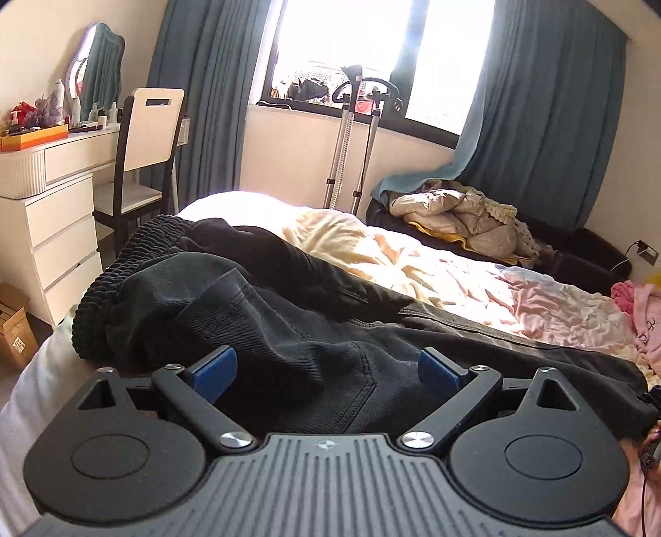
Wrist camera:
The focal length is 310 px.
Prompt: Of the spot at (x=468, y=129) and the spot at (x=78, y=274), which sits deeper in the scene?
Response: the spot at (x=468, y=129)

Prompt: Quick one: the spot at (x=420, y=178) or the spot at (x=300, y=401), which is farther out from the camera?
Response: the spot at (x=420, y=178)

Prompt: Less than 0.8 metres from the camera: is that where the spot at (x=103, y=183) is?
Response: no

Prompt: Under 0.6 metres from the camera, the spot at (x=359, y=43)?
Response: no

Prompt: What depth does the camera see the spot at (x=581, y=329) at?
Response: about 0.58 metres

